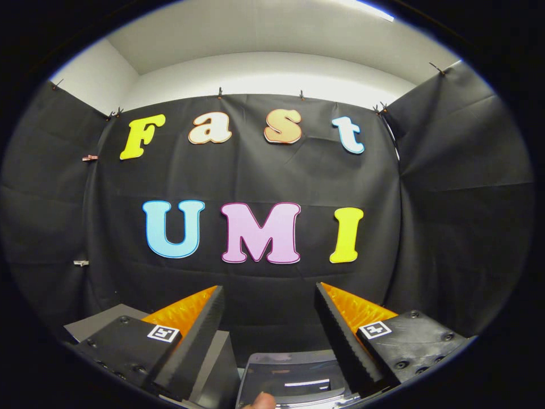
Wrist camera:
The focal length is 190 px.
**How much greater is the camera distance to the spot at pixel x=255, y=89 than to the spot at pixel x=176, y=234?**
Looks like 158 mm.

**Range to the spot at pixel x=240, y=225?**
About 827 mm.

**whether the spot at pixel x=160, y=262 is farther from the viewer than the spot at pixel x=306, y=129
(Y/N)**
N

